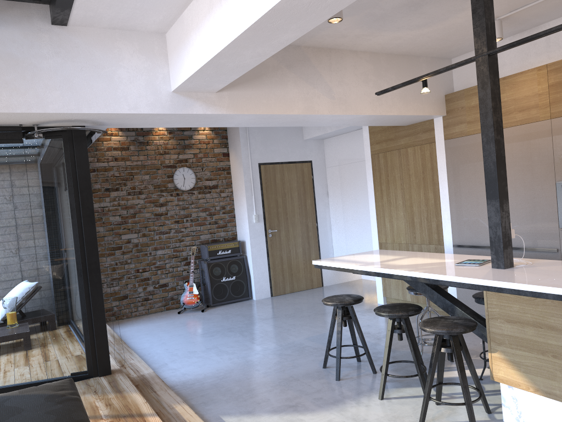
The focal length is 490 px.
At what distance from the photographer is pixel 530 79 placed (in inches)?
173

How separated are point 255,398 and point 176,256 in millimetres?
4040

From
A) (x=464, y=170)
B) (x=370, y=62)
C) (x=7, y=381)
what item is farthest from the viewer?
(x=464, y=170)

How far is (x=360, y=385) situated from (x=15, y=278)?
2.86 meters

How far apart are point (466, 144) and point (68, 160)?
384 centimetres

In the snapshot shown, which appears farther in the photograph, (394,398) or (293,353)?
(293,353)

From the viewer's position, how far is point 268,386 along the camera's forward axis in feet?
13.1

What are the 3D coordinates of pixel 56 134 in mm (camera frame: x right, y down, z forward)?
(-1807, -672, 3914)

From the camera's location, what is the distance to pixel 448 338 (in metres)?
3.05

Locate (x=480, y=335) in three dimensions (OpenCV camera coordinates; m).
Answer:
(1.41, 0.83, 3.45)

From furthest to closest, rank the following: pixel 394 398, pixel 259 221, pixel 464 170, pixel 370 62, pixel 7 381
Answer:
pixel 259 221
pixel 464 170
pixel 370 62
pixel 7 381
pixel 394 398

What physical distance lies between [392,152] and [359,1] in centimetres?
278

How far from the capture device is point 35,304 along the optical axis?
3.91 meters

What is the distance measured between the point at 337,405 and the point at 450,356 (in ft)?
2.96

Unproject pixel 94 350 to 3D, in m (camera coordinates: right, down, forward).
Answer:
(-1.53, 1.08, 3.98)

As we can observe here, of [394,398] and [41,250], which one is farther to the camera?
[41,250]

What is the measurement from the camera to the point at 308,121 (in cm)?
478

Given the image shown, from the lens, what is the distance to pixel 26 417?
2.31 metres

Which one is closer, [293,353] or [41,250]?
[41,250]

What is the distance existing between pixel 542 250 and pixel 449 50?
2178 mm

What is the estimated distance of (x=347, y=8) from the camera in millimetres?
3605

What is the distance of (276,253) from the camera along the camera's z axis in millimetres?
7769

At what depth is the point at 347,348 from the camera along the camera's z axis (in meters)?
4.76
